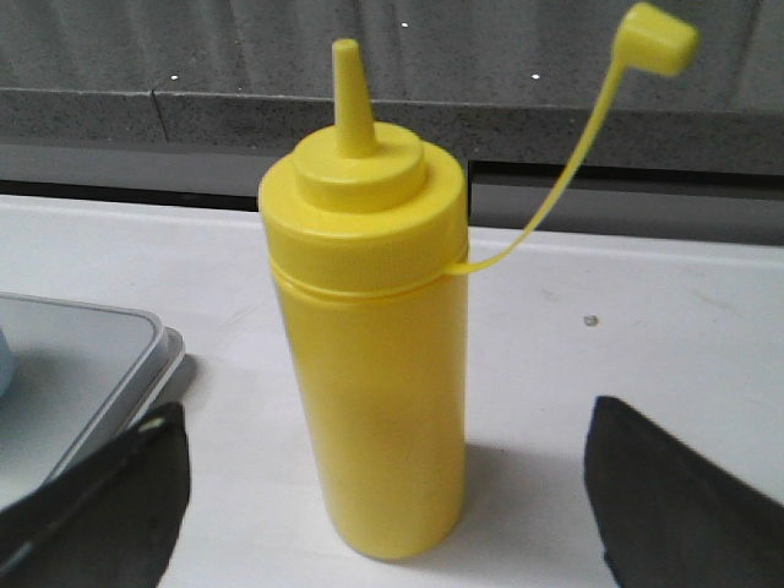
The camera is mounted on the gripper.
Q: Which horizontal and vertical shift centers the end effector on the bottle located at (x=363, y=207)? Measure in m. A rough figure will do. Tell me briefly.
A: Go 0.01 meters left and 0.03 meters up.
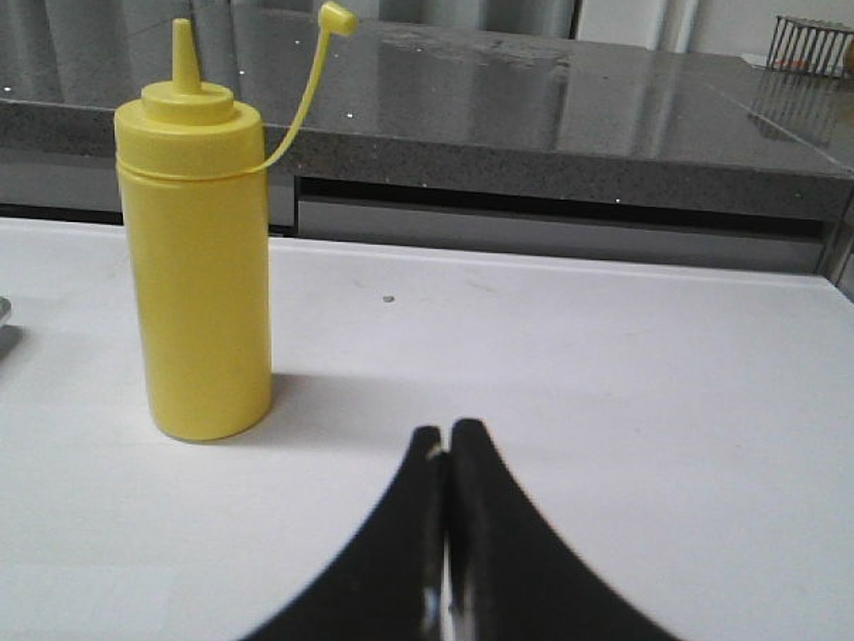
Q: Which horizontal and vertical shift centers the end effector on the bottle located at (x=192, y=166)? Measure in m. A rough figure will do. Tell me briefly.
A: Go 0.11 meters left and 0.02 meters up.
